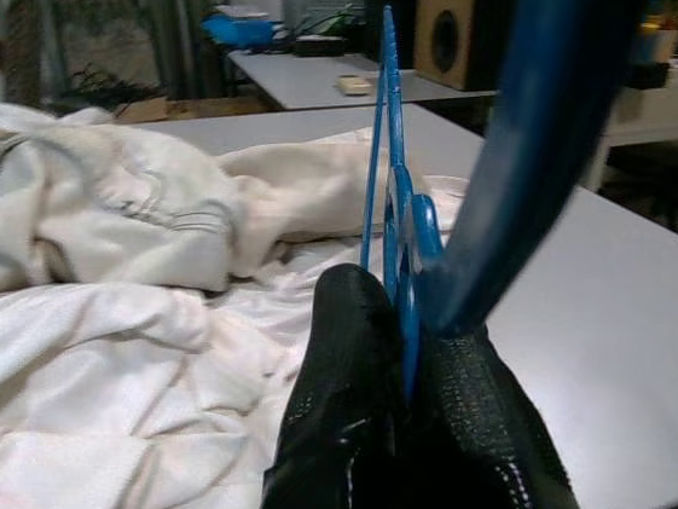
The depth of the spot at pixel (486, 369) is 6 cm.
Looking through the camera, the spot at pixel (284, 447) is about 6 cm away.
Judging by eye, the spot at pixel (77, 281) is 24 cm from the camera.
The spot at pixel (85, 487) sits 15 cm from the camera.
The depth of the spot at pixel (262, 224) is 29 cm.
The depth of the spot at pixel (206, 383) is 20 cm.
